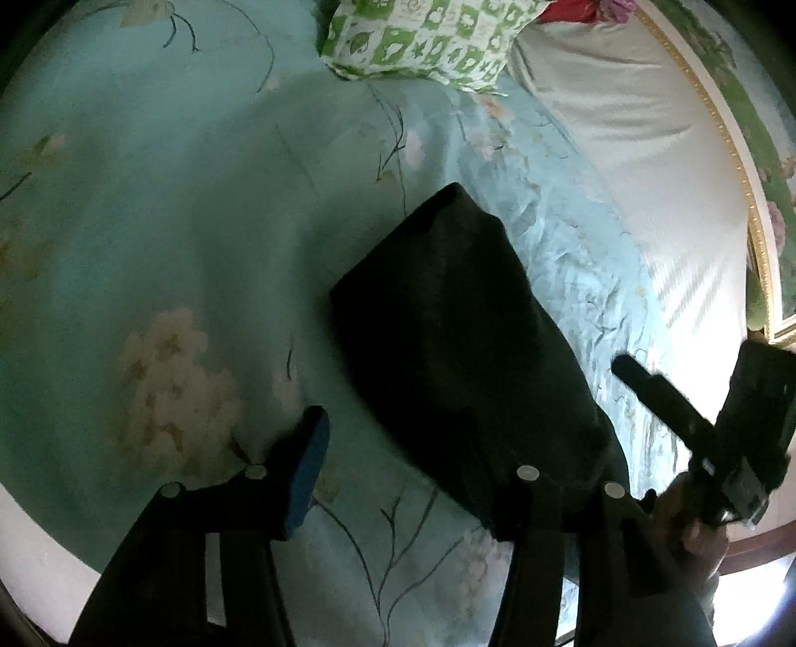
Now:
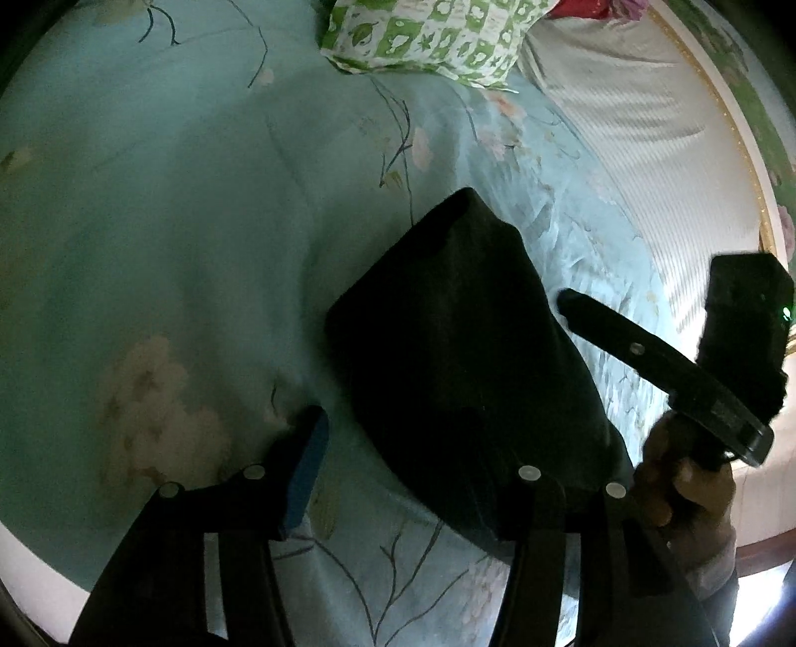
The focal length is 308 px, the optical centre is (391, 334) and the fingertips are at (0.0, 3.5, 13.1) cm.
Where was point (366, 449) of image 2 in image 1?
[367, 418]
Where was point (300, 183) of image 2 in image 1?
[305, 179]
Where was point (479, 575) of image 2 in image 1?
[475, 545]
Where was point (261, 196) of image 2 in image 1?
[270, 189]
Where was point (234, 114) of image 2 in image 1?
[245, 117]
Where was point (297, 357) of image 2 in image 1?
[305, 328]
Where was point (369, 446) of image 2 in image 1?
[370, 415]
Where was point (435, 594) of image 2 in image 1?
[433, 561]
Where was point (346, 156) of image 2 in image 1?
[345, 156]
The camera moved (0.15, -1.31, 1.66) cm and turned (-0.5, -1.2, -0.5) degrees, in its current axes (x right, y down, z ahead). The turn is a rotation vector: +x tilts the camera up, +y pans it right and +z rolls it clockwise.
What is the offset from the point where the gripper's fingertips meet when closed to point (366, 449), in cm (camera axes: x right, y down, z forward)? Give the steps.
In image 1: (367, 418)
Lens distortion: too large to triangulate
Depth by eye ≈ 12.8 cm
Right of the camera ≈ -1.1 cm
Down from the camera ≈ 5.0 cm
From the fingertips = (right, down, depth) - fingertips = (-1.1, 5.0, 12.8) - (0.0, 3.5, 13.1) = (-1.1, 1.5, -0.3) cm
Between the fingers? maybe
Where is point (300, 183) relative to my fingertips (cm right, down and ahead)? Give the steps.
In image 1: (305, 179)
Lens distortion: noticeable, but triangulation still works here
Without the rotation = (305, 179) rotated by (0.5, 1.2, 0.5) degrees = (313, 176)
Shift in x = 313 - 300 = 13 px
Pixels from centre = 313 - 391 = -78 px
Depth = (focal length * move right - pixels from centre * move ahead) / shift = (308 * 0.15 - (-78) * 1.66) / 13 = (46.2 - (-129.48)) / 13 = 175.68 / 13 = 13.5 cm
Right of the camera ≈ -4.5 cm
Down from the camera ≈ -7.5 cm
From the fingertips = (right, down, depth) - fingertips = (-4.5, -7.5, 13.5) - (0.0, 3.5, 13.1) = (-4.5, -11.0, 0.4) cm
Between the fingers? no
